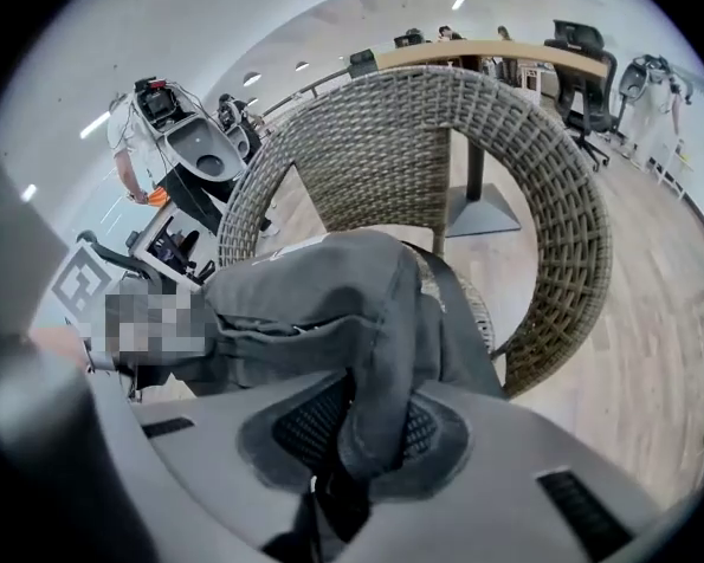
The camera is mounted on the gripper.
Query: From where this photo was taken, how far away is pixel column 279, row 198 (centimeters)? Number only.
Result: 186.2
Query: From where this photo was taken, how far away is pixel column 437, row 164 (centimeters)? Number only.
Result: 21.5
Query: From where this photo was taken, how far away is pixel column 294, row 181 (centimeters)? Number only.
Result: 198.5
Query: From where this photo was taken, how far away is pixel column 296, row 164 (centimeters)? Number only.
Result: 29.3
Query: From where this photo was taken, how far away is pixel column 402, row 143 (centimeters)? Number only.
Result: 22.1
